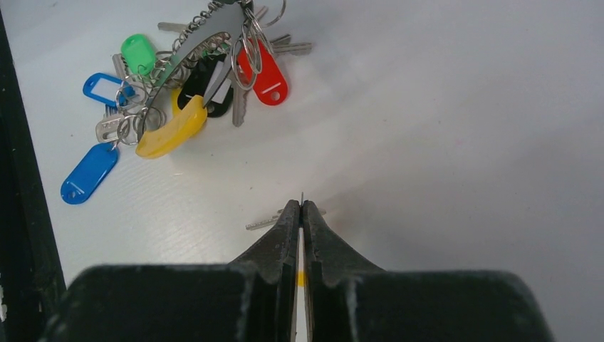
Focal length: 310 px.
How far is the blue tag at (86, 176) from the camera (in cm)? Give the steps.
True size ≈ 5.0 cm
Endpoints: (66, 202), (112, 144)
Size in the image = √((112 − 66)² + (202 − 144)²) = 74 px
Depth = focal length × true size / size in the image = 310 × 5.0 / 74 = 20.9 cm
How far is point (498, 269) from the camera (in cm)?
16.1
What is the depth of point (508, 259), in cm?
16.1
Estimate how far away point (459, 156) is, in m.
0.182
